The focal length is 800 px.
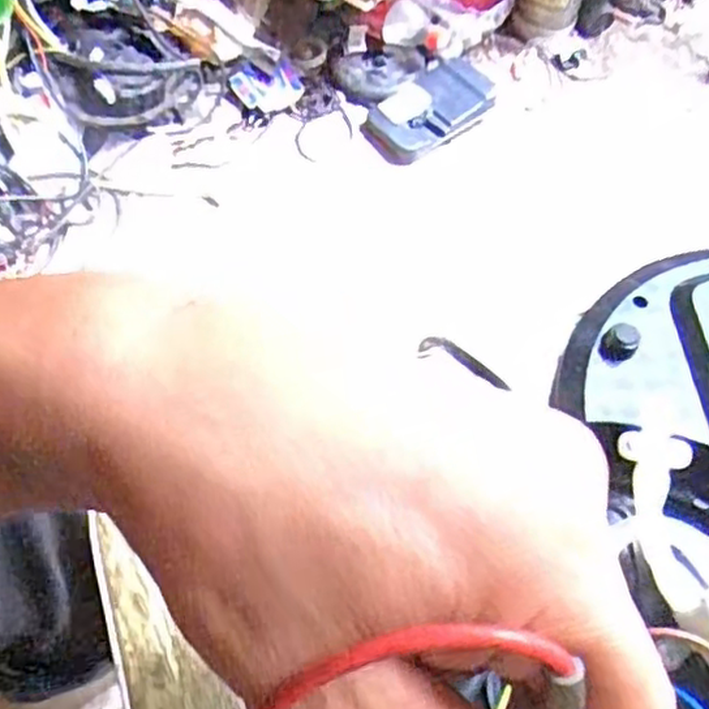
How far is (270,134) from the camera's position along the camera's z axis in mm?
1075

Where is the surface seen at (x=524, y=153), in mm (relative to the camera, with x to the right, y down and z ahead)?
(250, -296, 1171)

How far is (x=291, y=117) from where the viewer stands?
42.87 inches

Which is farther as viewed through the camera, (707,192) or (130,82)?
(707,192)

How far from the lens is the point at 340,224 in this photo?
1.152m

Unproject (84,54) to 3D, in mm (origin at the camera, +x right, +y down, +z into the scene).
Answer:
(-334, -371, 975)

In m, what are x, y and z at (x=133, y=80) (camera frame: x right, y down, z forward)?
(-0.267, -0.331, 0.955)

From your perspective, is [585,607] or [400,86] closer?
[585,607]

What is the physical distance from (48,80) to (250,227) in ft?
1.042

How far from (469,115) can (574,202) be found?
0.857ft

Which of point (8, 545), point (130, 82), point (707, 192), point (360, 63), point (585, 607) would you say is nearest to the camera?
point (585, 607)

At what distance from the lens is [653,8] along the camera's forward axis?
4.040 feet

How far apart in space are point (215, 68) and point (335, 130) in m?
0.176

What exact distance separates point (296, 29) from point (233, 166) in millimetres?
207

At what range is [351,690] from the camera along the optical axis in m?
0.137

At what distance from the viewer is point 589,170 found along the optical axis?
1224 millimetres

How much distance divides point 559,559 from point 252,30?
3.501ft

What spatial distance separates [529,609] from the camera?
131 mm

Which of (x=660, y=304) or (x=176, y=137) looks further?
(x=176, y=137)

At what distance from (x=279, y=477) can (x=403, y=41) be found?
1.085 m

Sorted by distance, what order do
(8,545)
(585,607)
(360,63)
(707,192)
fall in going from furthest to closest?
(707,192) → (360,63) → (8,545) → (585,607)

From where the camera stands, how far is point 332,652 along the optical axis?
134 millimetres

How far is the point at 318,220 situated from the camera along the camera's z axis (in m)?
1.144
